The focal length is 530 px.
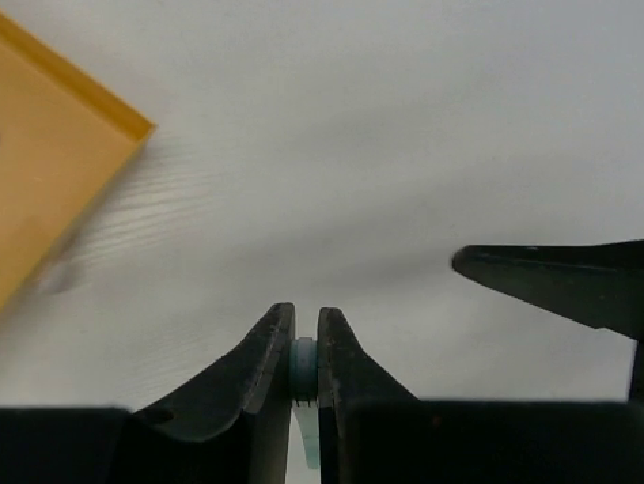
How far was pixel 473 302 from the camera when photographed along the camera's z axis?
1.293ft

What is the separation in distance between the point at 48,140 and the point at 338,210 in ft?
0.583

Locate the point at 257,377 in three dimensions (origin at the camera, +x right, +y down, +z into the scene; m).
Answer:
(-0.011, 0.024, 0.093)

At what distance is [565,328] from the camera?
42.5 cm

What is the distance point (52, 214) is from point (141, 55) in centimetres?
10.6

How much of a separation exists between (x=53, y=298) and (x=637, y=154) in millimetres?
463

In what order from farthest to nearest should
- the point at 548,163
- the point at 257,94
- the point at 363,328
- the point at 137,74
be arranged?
the point at 548,163
the point at 363,328
the point at 257,94
the point at 137,74

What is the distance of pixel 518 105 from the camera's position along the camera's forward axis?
1.340 feet

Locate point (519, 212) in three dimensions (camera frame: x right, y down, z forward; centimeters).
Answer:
(15.3, -2.2, 40.9)

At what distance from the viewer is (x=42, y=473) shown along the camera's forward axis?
0.102 ft

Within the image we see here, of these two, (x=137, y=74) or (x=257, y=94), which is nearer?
(x=137, y=74)

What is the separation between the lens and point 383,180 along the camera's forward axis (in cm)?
36.9

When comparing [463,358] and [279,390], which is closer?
[279,390]

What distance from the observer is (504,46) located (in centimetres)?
40.5

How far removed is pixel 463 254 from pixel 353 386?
0.104 m

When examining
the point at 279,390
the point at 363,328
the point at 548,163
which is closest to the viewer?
the point at 279,390

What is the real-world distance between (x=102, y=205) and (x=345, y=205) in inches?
5.97

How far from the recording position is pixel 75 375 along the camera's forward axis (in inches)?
11.84

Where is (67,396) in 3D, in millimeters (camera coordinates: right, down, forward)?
(-145, 88, 299)

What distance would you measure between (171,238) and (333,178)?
11.1 centimetres

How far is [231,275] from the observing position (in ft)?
1.089

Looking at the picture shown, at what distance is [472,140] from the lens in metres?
0.394

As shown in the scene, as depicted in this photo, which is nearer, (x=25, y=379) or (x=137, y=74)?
(x=25, y=379)
